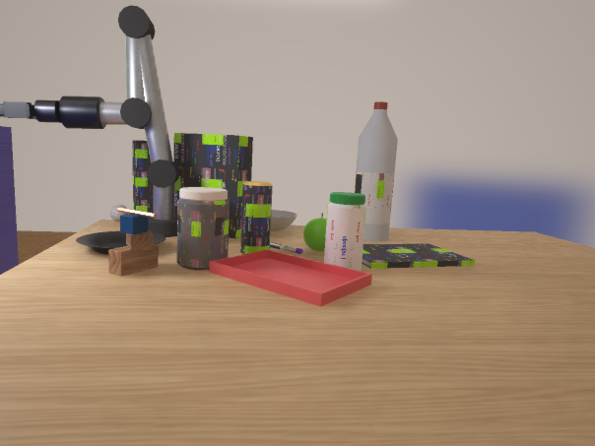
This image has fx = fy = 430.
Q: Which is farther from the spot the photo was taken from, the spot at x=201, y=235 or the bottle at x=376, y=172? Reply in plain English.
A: The bottle at x=376, y=172 is the more distant one.
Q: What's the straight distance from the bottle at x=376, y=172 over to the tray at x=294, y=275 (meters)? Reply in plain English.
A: Straight line: 0.396 metres.
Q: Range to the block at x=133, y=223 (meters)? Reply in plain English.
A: Close to 0.619 metres.
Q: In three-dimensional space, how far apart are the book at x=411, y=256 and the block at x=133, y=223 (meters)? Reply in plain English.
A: approx 0.489 metres
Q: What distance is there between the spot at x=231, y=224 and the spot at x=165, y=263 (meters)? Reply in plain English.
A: About 0.244 metres.
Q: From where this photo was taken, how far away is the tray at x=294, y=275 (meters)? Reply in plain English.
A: 0.662 metres or so.
